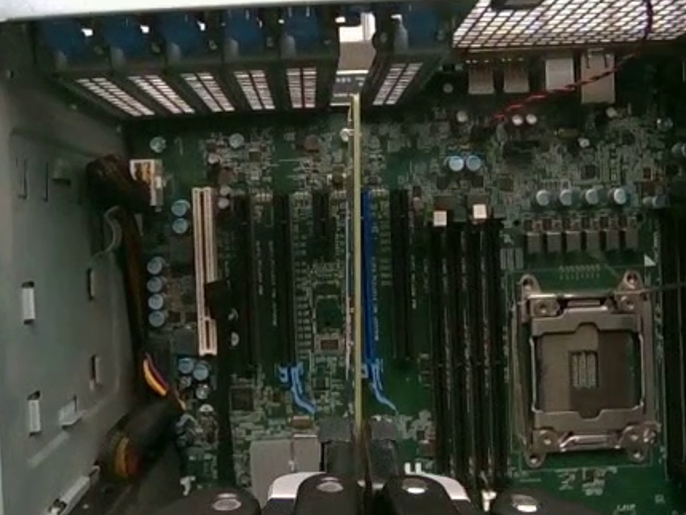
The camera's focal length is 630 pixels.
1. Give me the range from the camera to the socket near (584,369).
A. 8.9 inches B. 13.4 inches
B.
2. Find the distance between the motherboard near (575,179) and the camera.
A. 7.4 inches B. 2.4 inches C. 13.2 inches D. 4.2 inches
C.
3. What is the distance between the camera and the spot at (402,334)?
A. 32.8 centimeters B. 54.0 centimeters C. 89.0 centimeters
A.
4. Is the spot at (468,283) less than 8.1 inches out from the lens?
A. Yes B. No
B.
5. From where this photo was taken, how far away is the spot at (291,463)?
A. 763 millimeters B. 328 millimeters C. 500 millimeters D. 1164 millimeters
B.
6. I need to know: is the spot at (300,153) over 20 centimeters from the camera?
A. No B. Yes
B.
